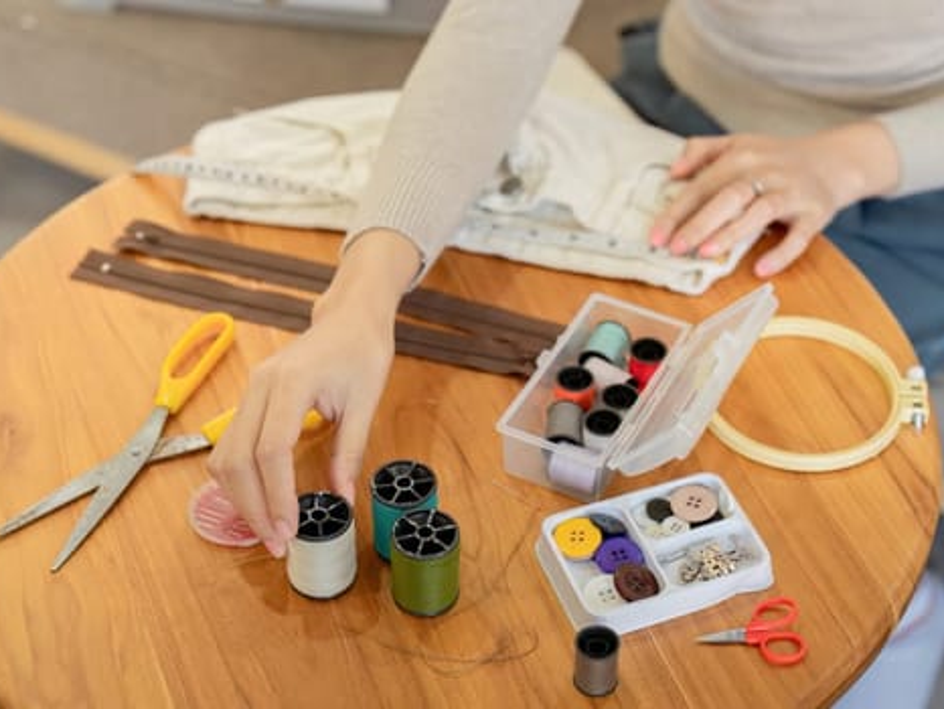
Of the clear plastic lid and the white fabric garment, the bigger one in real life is the white fabric garment.
